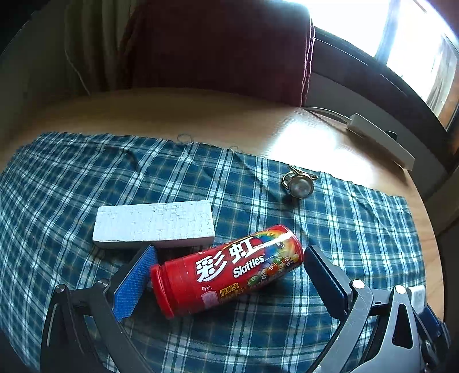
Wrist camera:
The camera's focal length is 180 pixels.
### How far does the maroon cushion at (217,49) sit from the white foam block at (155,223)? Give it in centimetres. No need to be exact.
Estimated: 34 centimetres.

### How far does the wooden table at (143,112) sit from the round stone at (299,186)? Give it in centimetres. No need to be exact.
Estimated: 24 centimetres.

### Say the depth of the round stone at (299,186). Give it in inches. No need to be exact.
6 inches from the camera.

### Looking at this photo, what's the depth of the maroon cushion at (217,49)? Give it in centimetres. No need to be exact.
It's 26 centimetres away.

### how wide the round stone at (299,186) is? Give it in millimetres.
Approximately 25 millimetres.

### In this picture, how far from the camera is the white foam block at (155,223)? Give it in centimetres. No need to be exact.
It's about 11 centimetres away.

